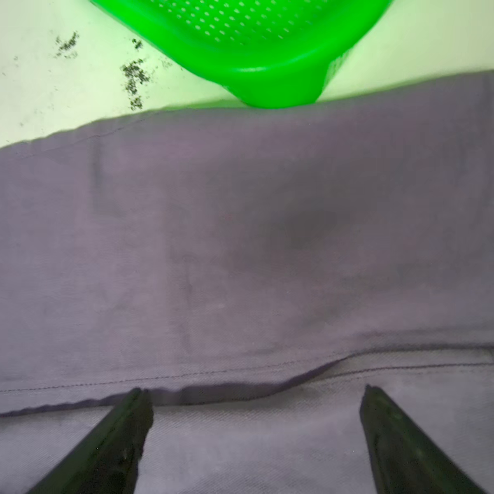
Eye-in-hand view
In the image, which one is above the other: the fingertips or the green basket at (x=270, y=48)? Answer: The green basket at (x=270, y=48) appears above the fingertips in the image.
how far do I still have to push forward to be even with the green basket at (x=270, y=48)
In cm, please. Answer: I'd say 7.8 centimeters.
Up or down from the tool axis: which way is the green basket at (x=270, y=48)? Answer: The gripper should go up.
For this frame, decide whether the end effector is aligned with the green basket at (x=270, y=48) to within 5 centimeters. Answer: nope
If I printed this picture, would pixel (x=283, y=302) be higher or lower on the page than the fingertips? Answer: Pixel (x=283, y=302) is higher in the picture.
